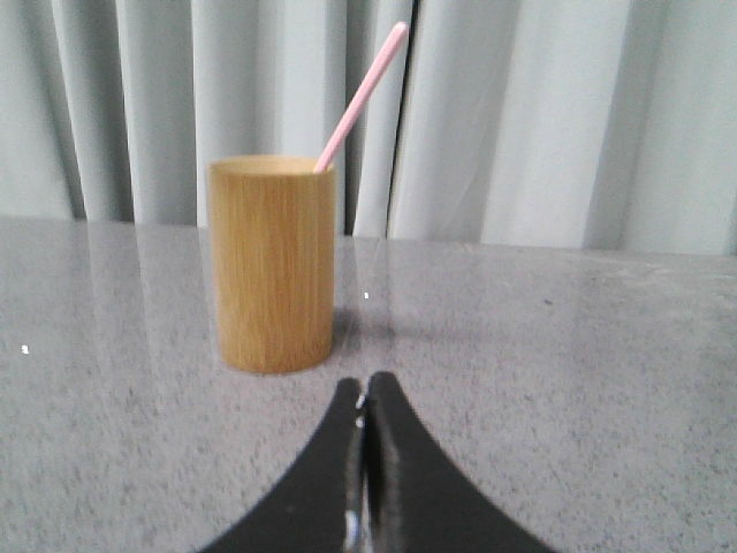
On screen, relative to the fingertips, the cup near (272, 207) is higher.
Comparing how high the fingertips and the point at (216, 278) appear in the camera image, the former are lower.
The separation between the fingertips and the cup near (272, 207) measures 0.234m.
